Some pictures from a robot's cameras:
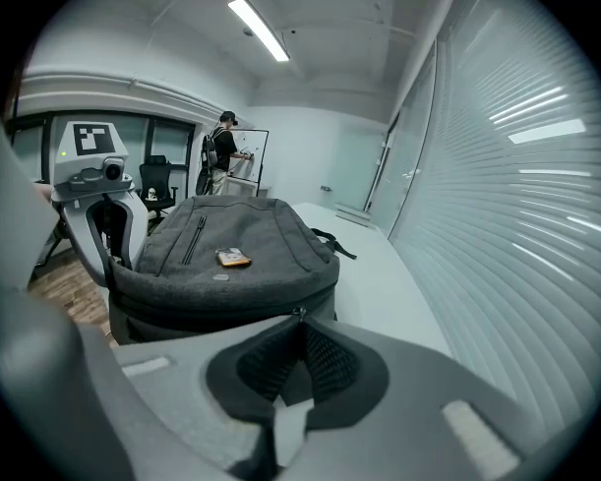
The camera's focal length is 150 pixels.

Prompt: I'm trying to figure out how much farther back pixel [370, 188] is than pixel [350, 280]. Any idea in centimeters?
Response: About 215.6 centimetres

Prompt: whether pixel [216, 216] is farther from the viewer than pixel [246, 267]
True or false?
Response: True

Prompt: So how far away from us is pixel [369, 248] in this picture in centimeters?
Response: About 56.6 centimetres

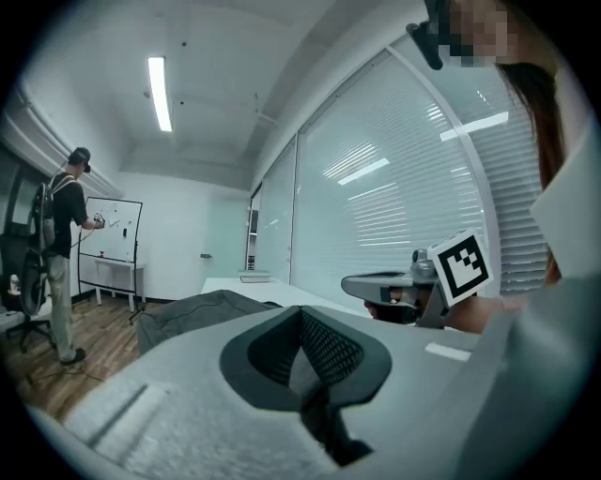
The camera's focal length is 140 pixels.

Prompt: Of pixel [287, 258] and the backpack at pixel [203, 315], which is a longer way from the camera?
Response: Pixel [287, 258]

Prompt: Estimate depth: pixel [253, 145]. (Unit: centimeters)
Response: About 274.1 centimetres

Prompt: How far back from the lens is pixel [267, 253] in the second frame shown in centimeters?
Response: About 161.7 centimetres

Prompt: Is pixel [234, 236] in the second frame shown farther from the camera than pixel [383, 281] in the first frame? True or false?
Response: True

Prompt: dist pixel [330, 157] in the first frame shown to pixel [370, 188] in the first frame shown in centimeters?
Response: About 93.2 centimetres

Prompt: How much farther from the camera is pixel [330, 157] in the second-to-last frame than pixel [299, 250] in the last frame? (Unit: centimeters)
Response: 153.7 centimetres

